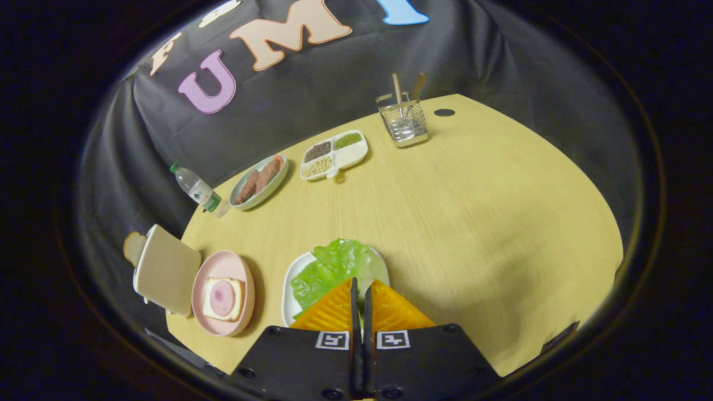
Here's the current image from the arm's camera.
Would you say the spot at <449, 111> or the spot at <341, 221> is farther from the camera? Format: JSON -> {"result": "spot at <449, 111>"}
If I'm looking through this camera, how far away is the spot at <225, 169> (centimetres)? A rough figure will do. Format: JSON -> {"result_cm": 75}
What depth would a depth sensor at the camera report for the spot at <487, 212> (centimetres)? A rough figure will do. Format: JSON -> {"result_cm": 20}
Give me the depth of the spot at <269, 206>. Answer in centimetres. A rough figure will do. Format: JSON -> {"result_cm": 41}
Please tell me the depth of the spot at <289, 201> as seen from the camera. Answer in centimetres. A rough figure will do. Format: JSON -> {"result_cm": 38}
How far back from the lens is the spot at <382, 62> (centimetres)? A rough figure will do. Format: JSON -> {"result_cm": 47}
